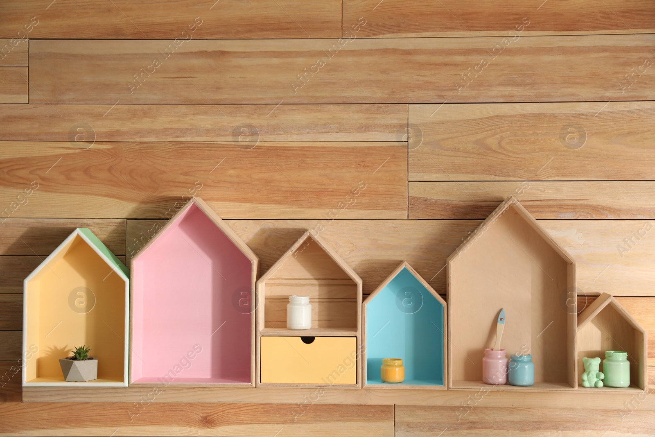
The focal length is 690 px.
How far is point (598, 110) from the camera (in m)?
1.361
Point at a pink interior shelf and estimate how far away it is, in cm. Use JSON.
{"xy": [193, 303], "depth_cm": 135.4}
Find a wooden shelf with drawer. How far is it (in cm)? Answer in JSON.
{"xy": [328, 320], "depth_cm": 135.8}
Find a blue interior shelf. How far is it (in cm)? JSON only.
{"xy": [406, 331], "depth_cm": 134.5}
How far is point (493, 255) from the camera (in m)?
1.345
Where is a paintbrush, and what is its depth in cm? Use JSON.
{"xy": [500, 329], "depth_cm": 132.5}
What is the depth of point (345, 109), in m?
1.382
